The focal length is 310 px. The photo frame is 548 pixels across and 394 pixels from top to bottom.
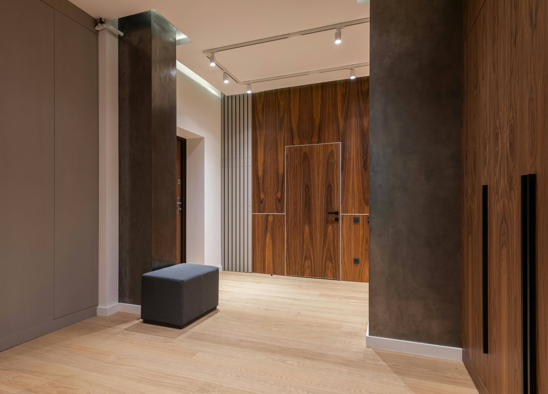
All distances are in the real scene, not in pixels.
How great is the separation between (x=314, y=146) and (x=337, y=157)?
42 cm

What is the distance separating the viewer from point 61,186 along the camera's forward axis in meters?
2.89

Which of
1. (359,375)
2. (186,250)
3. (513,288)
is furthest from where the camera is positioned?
(186,250)

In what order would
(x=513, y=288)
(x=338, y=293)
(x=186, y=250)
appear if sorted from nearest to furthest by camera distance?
(x=513, y=288), (x=338, y=293), (x=186, y=250)

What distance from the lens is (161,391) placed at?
1.91 meters

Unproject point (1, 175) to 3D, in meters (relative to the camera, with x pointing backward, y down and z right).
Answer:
(-2.40, -0.17, -2.13)

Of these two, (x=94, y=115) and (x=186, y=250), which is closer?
(x=94, y=115)

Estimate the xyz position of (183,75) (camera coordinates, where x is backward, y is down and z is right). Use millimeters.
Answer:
(-4555, -1801, -1351)

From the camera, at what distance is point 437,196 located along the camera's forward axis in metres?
2.36

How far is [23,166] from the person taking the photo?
8.40 ft

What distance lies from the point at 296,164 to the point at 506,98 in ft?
12.0

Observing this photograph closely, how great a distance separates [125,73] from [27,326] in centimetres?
261

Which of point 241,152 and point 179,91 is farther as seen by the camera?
point 241,152

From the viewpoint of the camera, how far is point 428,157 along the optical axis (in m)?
2.38

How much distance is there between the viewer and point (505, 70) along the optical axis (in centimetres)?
153

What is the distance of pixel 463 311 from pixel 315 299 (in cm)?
188

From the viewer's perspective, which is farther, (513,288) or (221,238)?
(221,238)

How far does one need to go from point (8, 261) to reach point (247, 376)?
2.08 m

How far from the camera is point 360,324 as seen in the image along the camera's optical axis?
3016 millimetres

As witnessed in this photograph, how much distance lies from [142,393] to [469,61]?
3067mm

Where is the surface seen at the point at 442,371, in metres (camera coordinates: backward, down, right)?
(-2.15, 1.22, 1.19)

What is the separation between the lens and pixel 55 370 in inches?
84.2

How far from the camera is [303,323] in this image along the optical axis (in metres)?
3.07
